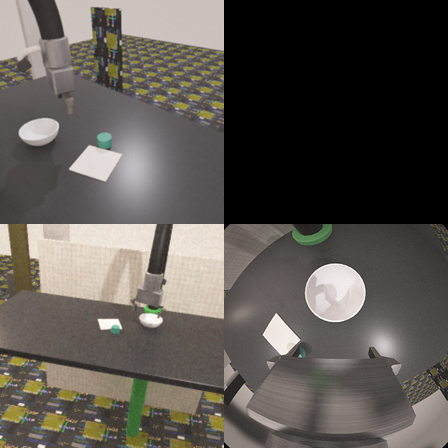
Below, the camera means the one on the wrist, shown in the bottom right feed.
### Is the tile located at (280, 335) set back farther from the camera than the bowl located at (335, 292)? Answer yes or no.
yes

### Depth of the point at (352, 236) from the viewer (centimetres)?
around 12.6 cm

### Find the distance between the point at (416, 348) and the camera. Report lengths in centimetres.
around 22.7 cm

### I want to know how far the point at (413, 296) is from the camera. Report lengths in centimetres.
around 17.0 cm

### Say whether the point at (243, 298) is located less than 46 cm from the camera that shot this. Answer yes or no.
yes

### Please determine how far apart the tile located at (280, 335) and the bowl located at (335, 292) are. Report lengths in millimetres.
around 179 mm

